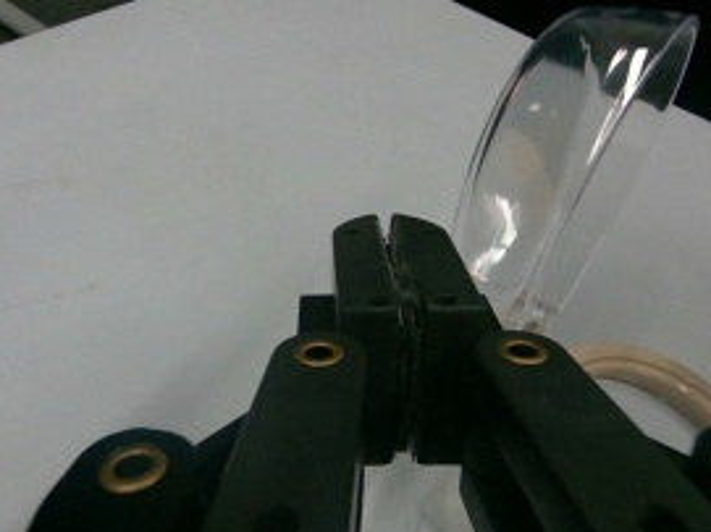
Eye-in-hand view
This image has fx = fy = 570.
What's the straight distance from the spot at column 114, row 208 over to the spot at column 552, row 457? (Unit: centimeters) It's about 27cm.
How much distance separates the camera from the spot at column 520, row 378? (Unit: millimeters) Its depth is about 71mm.
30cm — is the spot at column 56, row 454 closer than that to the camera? Yes.
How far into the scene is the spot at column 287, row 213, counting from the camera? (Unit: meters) Roughly 0.31m.
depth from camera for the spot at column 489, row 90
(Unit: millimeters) About 462mm from the camera.
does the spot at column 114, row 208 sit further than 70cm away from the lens No.
